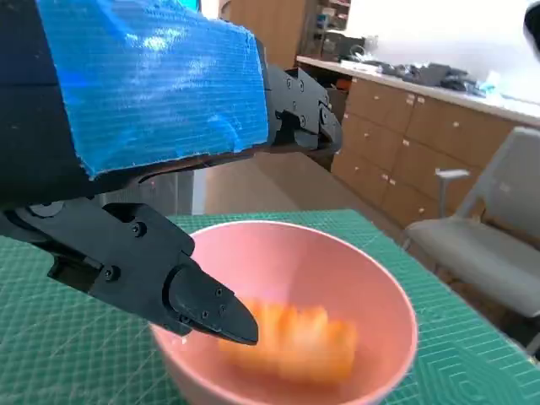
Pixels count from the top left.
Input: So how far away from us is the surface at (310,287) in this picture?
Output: Around 0.322 metres.
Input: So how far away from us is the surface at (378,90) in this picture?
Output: Around 2.165 metres.
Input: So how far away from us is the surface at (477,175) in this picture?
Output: Around 1.598 metres.
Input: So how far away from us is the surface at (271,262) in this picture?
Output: Around 0.329 metres.
